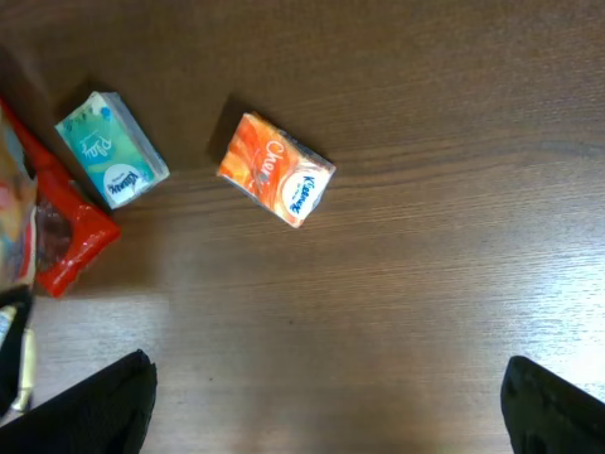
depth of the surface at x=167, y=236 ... 0.362m
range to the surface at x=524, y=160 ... 0.277m
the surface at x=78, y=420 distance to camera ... 0.070m
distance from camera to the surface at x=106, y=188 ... 0.326m
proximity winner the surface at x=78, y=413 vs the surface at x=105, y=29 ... the surface at x=78, y=413
